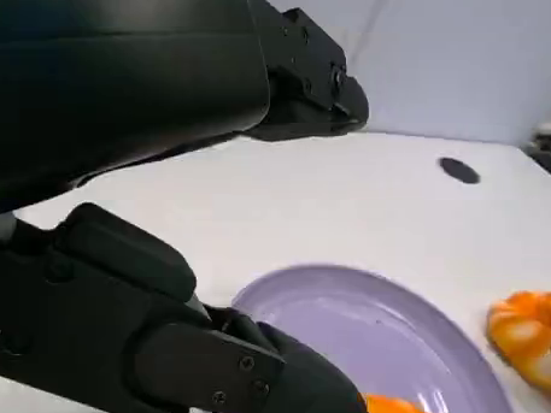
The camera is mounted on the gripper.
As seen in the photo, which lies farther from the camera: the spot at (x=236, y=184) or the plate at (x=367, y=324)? The spot at (x=236, y=184)
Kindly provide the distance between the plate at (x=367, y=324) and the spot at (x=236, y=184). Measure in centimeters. Approx. 18.1 cm
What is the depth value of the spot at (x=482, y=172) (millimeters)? Approx. 625 mm
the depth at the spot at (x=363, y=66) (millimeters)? Approx. 556 mm
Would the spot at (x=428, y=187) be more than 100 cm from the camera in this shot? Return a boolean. False
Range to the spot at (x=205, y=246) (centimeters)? Approx. 37.3 cm
